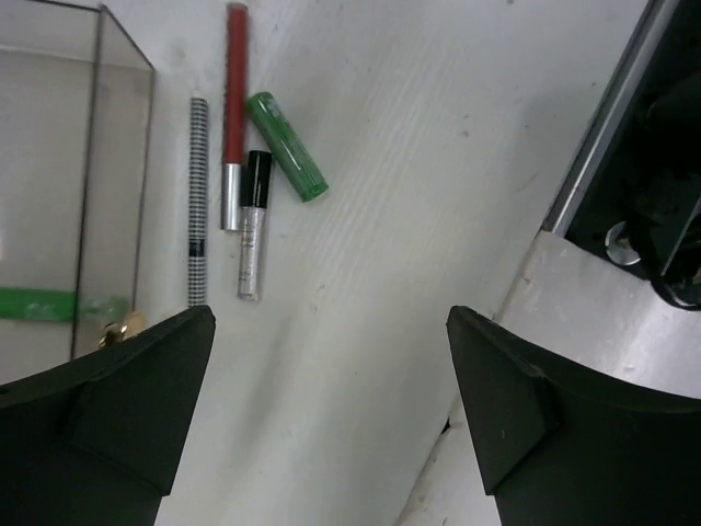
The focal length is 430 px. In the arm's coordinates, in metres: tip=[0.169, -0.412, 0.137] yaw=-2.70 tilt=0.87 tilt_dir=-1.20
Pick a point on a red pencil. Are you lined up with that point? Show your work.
Red pencil: pixel (233, 99)
Spot straight below the gripper: (329, 290)
Offset right in the image ≈ -0.055 m
Offset up in the image ≈ 0.116 m
Image right, in the arm's axes = (cos(yaw), sin(yaw)) = (cos(-2.70), sin(-2.70)) = (-0.904, -0.427)
Image up, in the arm's axes = (-sin(yaw), cos(yaw)) = (0.427, -0.904)
Move = offset right × image right + offset up × image up = -0.055 × (-0.904, -0.427) + 0.116 × (0.427, -0.904) = (0.099, -0.081) m
Goal = tip + move = (0.169, -0.412) + (0.099, -0.081) = (0.268, -0.493) m
Distance to move = √(0.099² + (-0.081)²) = 0.128 m
Lined up (within 0.02 m)? 0.128 ≥ 0.02, so no
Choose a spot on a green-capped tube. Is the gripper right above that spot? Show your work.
Green-capped tube: pixel (287, 146)
Spot straight below the gripper: (329, 290)
Offset right in the image ≈ -0.023 m
Offset up in the image ≈ 0.087 m
Image right, in the arm's axes = (cos(yaw), sin(yaw)) = (cos(-2.70), sin(-2.70)) = (-0.904, -0.427)
Image up, in the arm's axes = (-sin(yaw), cos(yaw)) = (0.427, -0.904)
Move = offset right × image right + offset up × image up = -0.023 × (-0.904, -0.427) + 0.087 × (0.427, -0.904) = (0.058, -0.069) m
Goal = tip + move = (0.169, -0.412) + (0.058, -0.069) = (0.227, -0.481) m
Distance to move = √(0.058² + (-0.069)²) = 0.090 m
Lined up (within 0.02 m)? 0.090 ≥ 0.02, so no
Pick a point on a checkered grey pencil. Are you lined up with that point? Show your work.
Checkered grey pencil: pixel (197, 197)
Spot straight below the gripper: (329, 290)
Offset right in the image ≈ -0.079 m
Offset up in the image ≈ 0.058 m
Image right, in the arm's axes = (cos(yaw), sin(yaw)) = (cos(-2.70), sin(-2.70)) = (-0.904, -0.427)
Image up, in the arm's axes = (-sin(yaw), cos(yaw)) = (0.427, -0.904)
Move = offset right × image right + offset up × image up = -0.079 × (-0.904, -0.427) + 0.058 × (0.427, -0.904) = (0.096, -0.019) m
Goal = tip + move = (0.169, -0.412) + (0.096, -0.019) = (0.265, -0.431) m
Distance to move = √(0.096² + (-0.019)²) = 0.098 m
Lined up (within 0.02 m)? 0.098 ≥ 0.02, so no
